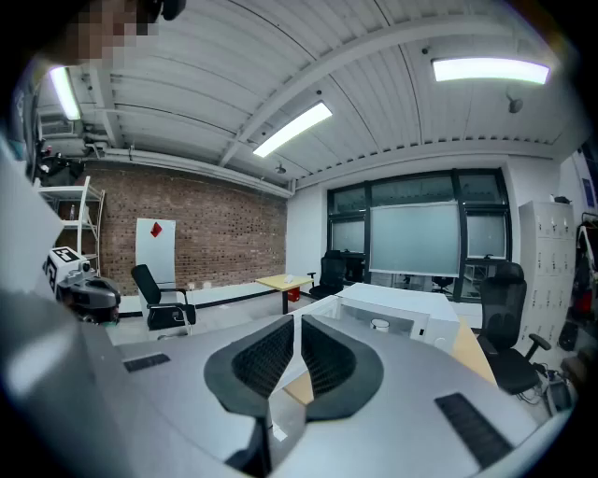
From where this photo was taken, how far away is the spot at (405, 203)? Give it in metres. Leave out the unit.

2.41

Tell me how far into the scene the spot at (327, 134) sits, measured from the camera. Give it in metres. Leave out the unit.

1.94

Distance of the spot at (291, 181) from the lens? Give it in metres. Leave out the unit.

3.66

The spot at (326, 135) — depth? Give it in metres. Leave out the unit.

1.96

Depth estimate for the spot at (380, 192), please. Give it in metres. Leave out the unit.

2.75

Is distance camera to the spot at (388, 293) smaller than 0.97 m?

yes

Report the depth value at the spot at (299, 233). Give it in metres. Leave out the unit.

3.75

